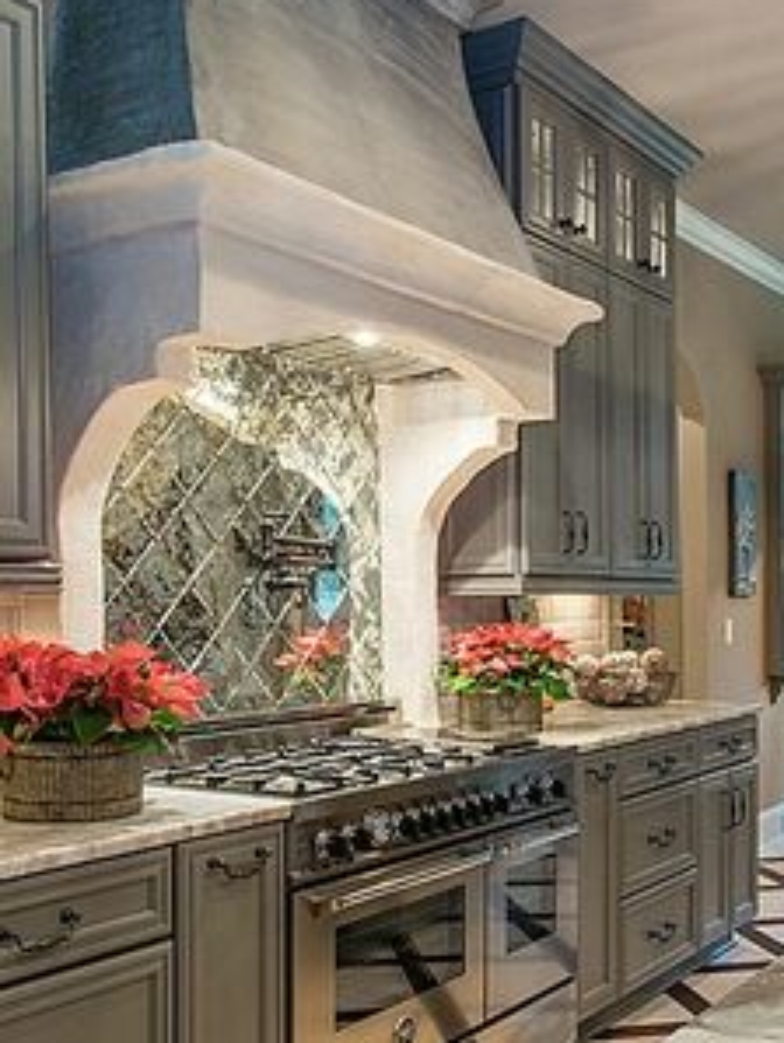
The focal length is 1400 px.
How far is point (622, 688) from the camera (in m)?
5.105
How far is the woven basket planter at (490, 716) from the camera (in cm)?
405.5
